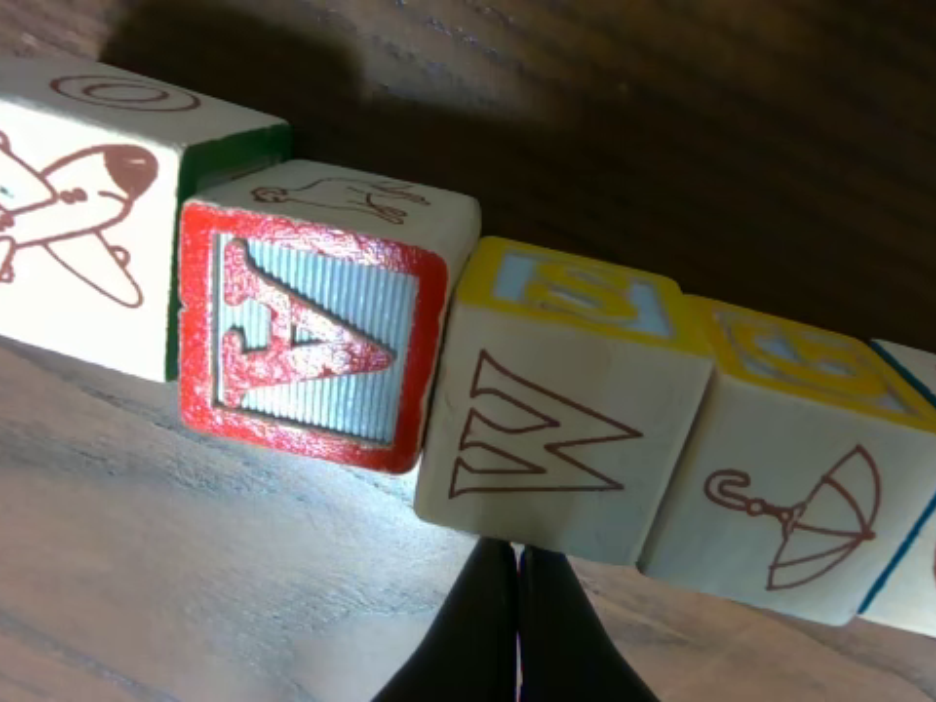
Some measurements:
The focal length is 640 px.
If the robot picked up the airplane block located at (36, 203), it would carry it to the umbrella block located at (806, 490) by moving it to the right in the frame.
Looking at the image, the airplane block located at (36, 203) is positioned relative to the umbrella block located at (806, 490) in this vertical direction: up.
